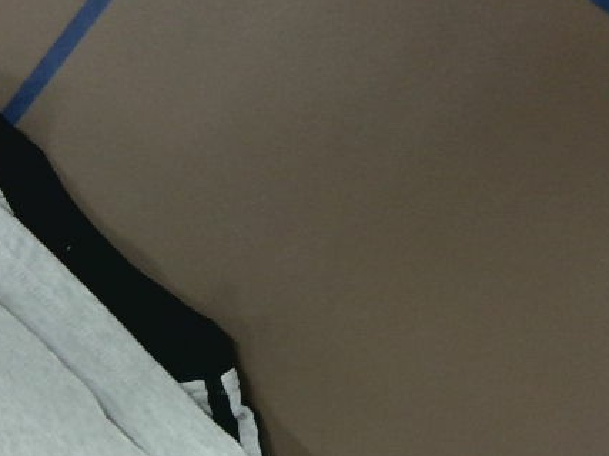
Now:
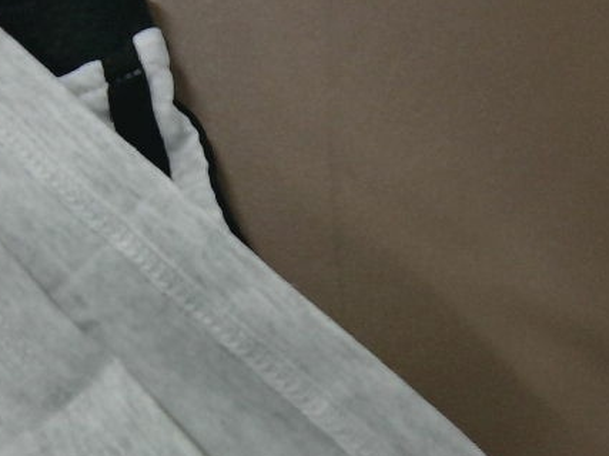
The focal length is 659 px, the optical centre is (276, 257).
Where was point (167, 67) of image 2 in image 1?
[237, 389]
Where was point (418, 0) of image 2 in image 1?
[372, 358]
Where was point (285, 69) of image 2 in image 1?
[300, 388]
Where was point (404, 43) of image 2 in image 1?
[363, 381]
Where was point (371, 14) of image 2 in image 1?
[346, 363]
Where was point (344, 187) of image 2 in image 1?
[329, 453]
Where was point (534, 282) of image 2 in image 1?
out of view
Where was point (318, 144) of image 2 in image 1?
[316, 430]
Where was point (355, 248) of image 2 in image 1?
out of view
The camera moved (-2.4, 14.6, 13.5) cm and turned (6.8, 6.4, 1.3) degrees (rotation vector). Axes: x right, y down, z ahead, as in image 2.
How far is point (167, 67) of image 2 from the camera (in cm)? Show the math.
Match in image 1: (237, 389)
Lens distortion: small
With the camera's turn undone = (237, 389) rotated by (-6.8, -6.4, -1.3) degrees = (164, 477)
Disparity in y = 477 - 67 = 410 px
Pixels from centre = 477 - 257 = 220 px
Depth = (focal length × move down - pixels from centre × move ahead) / disparity = (659 × 14.6 - 220 × 13.5) / 410 = (9621.4 - 2970) / 410 = 6651.4 / 410 = 16.2 cm
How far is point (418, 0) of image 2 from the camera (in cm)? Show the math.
Match in image 1: (372, 358)
Lens distortion: small
With the camera's turn undone = (372, 358) rotated by (-6.8, -6.4, -1.3) degrees = (302, 437)
Disparity in y = 437 - 0 = 437 px
Pixels from centre = 437 - 257 = 180 px
Depth = (focal length × move down - pixels from centre × move ahead) / disparity = (659 × 14.6 - 180 × 13.5) / 437 = (9621.4 - 2430) / 437 = 7191.4 / 437 = 16.5 cm
